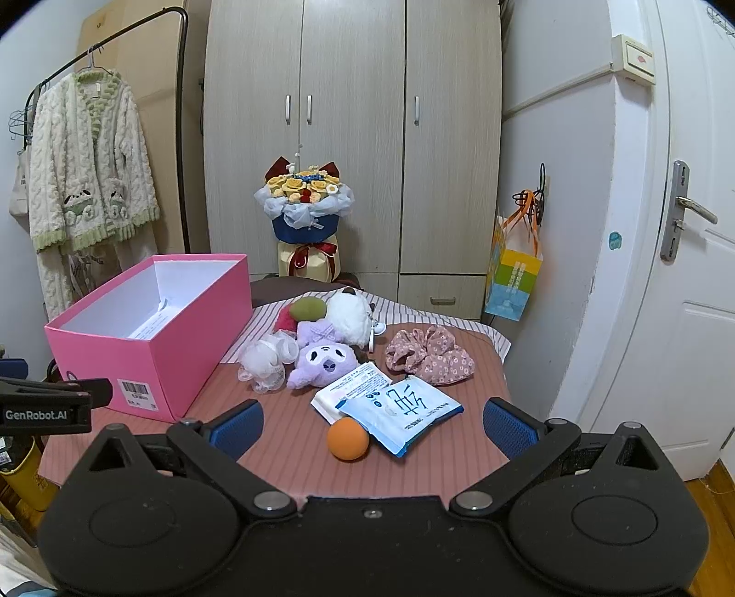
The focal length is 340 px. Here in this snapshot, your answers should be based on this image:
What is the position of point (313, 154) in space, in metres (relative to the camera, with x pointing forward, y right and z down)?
(1.037, -0.196, -0.571)

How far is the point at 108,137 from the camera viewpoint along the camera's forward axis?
810mm

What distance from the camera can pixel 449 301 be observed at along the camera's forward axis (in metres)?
1.317

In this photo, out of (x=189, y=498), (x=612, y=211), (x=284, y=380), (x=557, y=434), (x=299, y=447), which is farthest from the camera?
(x=612, y=211)

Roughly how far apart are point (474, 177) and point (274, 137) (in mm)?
708

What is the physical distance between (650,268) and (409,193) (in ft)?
2.649

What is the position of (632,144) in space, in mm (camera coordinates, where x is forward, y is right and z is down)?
(446, 504, -347)

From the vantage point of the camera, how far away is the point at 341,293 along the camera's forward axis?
48.2cm

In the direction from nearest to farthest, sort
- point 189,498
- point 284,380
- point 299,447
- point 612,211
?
point 189,498
point 299,447
point 284,380
point 612,211

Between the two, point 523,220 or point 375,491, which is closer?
point 375,491

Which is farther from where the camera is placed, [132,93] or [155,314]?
[132,93]

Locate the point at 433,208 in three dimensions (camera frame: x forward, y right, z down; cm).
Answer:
(114.5, 21.8, -40.9)

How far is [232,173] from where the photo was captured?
1.043m

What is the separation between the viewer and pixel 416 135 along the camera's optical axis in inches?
40.27

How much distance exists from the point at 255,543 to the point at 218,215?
49.73 inches

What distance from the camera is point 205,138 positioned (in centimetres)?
97.2

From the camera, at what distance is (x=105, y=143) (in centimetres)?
80.5

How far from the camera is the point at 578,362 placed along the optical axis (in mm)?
668

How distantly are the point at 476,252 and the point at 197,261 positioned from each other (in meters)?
0.996

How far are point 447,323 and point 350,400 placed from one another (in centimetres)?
30.7

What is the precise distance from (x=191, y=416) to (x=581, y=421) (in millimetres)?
858

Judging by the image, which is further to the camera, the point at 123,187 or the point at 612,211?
the point at 123,187

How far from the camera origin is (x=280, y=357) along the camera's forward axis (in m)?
0.400
